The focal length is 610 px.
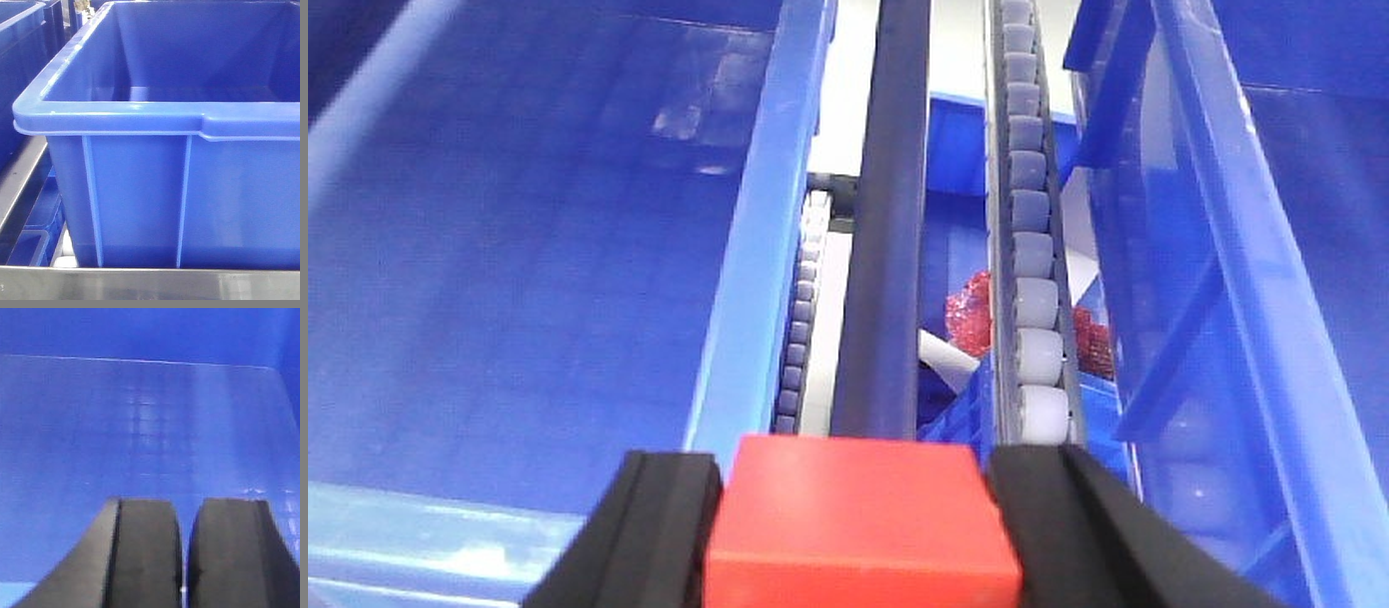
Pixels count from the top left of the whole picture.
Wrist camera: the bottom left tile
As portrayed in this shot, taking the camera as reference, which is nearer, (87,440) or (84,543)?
(84,543)

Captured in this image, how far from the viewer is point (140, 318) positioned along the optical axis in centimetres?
50.9

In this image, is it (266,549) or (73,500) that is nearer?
(266,549)

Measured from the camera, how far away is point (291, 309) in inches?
18.92

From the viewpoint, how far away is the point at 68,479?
406 millimetres

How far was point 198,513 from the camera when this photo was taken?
0.11 metres

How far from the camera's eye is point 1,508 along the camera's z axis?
0.38m

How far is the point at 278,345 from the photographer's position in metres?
0.51

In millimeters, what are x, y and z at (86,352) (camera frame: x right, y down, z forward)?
(-56, -92, 528)

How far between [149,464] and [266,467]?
81 mm

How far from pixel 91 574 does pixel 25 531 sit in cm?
28.1

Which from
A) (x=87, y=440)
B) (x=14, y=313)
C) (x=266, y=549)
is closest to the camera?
(x=266, y=549)

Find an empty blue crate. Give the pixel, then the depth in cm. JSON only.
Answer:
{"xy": [94, 446], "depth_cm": 43.8}

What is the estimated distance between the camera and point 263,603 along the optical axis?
0.285 ft

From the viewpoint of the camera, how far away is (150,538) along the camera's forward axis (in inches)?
4.10

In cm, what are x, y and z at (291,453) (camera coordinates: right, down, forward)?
(10.2, -0.3, 43.4)

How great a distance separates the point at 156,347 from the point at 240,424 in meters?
0.11

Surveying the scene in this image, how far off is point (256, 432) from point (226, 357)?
0.10m
